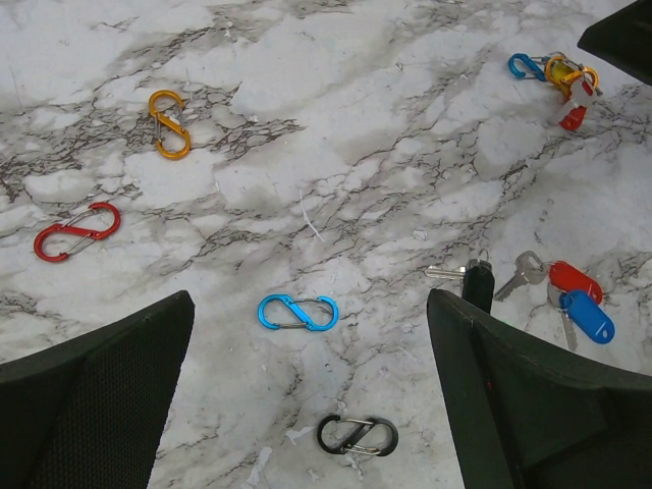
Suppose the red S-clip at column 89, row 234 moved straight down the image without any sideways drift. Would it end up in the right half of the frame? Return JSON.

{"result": "no"}

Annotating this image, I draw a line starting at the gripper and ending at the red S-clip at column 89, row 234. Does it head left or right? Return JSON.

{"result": "left"}

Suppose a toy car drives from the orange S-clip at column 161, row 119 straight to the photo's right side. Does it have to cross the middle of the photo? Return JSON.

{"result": "yes"}

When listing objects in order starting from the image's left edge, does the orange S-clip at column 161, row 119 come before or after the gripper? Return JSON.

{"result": "before"}

